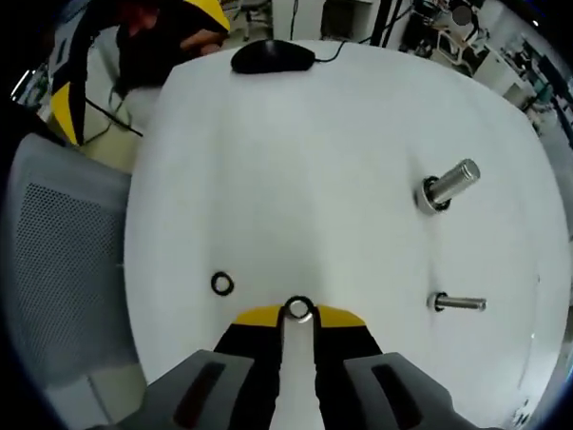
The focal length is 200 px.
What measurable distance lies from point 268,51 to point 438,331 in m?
0.354

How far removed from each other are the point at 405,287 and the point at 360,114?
17.4 centimetres

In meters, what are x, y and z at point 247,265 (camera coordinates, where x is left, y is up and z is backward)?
(0.029, -0.038, -0.145)

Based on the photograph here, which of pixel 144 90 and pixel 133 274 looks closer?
pixel 133 274

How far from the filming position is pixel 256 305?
136 millimetres

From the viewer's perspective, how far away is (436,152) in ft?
0.567

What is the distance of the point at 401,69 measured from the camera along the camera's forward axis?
221 millimetres

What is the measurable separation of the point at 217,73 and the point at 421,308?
356 mm

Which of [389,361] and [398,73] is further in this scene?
[398,73]

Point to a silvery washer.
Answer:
[297, 309]

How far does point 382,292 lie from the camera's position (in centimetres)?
13.5

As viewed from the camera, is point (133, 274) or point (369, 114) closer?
point (133, 274)

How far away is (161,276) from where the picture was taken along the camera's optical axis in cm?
14.3

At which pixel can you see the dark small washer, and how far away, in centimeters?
[222,283], 14.2 centimeters

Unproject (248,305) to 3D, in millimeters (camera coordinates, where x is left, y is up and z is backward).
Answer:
(28, -67, -136)

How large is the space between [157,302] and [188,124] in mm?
184

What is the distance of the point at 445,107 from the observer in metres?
0.199

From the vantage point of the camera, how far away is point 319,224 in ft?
0.500

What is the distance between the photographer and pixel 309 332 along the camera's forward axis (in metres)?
0.129
